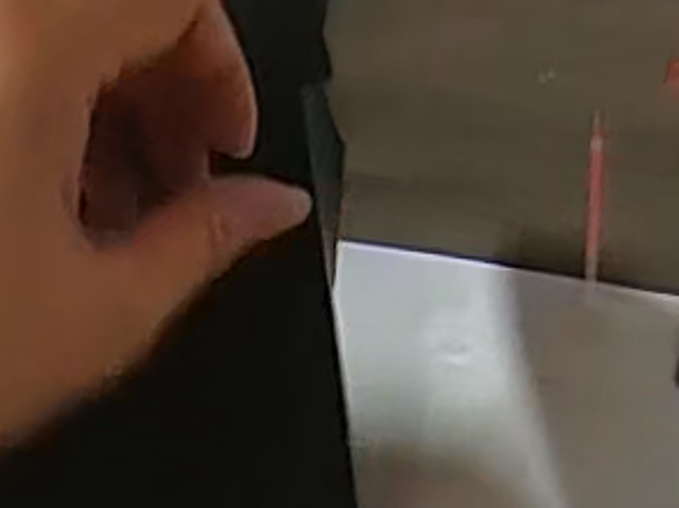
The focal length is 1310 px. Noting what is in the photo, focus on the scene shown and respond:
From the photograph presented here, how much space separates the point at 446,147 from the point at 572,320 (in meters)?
0.11

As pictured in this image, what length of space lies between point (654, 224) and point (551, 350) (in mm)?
86

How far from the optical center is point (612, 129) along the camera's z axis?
0.68 m

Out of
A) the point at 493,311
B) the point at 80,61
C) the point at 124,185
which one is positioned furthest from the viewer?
the point at 493,311

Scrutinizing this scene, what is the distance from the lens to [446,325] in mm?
650

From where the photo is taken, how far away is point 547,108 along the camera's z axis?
67.5cm

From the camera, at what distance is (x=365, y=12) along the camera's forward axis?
67.8cm

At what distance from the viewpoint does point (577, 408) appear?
0.65m

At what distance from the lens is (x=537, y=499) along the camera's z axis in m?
0.63

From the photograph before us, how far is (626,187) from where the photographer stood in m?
0.67

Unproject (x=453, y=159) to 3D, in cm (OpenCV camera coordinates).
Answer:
(5.8, -4.8, 66.4)

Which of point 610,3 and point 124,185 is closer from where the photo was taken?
point 124,185

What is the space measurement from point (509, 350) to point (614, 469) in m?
0.08

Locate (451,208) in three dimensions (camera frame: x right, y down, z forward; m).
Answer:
(0.057, -0.023, 0.660)

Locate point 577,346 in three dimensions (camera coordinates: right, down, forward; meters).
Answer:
(0.120, 0.047, 0.655)

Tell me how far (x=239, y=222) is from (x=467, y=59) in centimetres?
41.3

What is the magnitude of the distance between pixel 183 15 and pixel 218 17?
0.044 feet

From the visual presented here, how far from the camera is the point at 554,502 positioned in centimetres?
63.0

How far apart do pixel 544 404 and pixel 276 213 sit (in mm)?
383

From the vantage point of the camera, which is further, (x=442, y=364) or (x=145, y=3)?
(x=442, y=364)

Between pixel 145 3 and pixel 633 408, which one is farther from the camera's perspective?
pixel 633 408

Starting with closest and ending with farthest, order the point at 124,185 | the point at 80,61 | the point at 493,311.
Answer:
the point at 80,61 < the point at 124,185 < the point at 493,311

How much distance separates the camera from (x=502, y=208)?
0.66 metres
